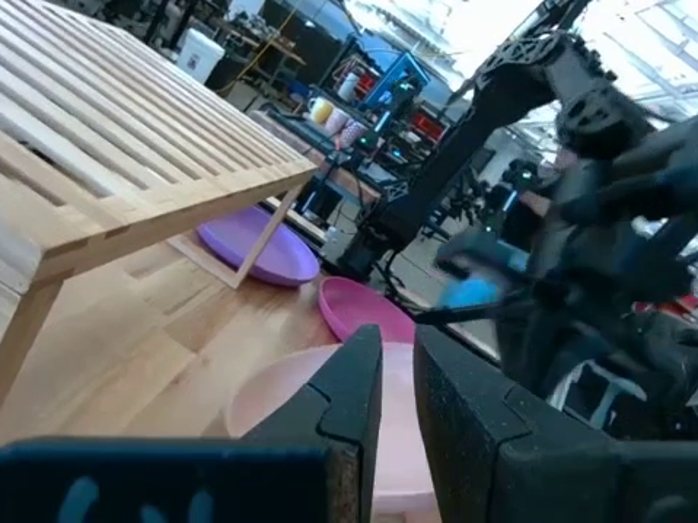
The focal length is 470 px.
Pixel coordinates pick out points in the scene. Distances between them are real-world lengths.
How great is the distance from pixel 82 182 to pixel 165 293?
0.288m

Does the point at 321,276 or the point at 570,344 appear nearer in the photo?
the point at 570,344

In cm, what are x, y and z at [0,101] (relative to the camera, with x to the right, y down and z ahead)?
(-14.5, -6.7, 19.7)

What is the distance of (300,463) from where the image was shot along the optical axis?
0.114 ft

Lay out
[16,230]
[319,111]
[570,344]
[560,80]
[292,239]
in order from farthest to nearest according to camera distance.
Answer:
[319,111]
[292,239]
[560,80]
[570,344]
[16,230]

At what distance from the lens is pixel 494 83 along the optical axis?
23.24 inches

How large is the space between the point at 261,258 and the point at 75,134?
423 mm

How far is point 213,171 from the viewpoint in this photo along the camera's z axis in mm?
292

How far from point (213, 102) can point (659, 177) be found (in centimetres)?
38.7

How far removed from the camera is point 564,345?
0.324 m

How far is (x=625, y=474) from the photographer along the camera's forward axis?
3.7 cm

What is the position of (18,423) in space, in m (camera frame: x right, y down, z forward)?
(-0.189, 0.093, 0.271)

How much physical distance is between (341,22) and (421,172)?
13.602 feet

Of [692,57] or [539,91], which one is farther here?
[692,57]

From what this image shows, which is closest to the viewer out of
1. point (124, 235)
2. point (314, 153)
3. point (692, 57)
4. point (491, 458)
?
point (491, 458)

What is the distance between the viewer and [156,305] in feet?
1.435

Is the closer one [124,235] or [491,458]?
[491,458]

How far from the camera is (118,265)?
453 mm

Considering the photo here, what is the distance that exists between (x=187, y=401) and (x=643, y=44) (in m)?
4.727

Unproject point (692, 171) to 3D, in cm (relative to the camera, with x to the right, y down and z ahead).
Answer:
(20.7, -5.4, 27.7)

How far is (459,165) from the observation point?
67.3 centimetres

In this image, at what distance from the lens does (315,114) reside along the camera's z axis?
7.524 feet

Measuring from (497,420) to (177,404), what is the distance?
33.5 cm
